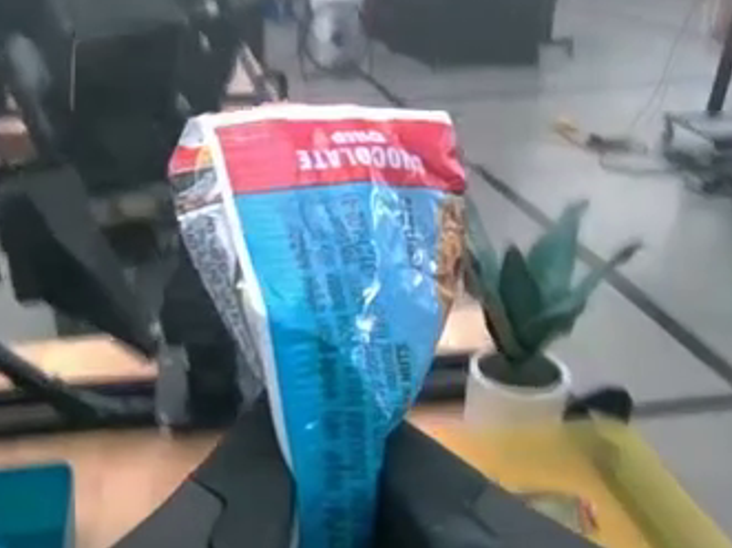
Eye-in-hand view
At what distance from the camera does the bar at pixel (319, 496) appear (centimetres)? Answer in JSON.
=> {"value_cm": 7.9}
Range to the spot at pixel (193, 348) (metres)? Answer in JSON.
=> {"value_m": 0.705}
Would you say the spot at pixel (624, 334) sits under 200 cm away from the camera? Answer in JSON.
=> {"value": false}
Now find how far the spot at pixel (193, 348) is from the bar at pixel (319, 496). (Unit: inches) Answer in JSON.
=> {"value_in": 25.6}
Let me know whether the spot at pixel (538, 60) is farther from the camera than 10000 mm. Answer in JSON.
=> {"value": false}
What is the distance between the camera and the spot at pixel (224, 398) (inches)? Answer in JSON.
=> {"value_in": 28.6}
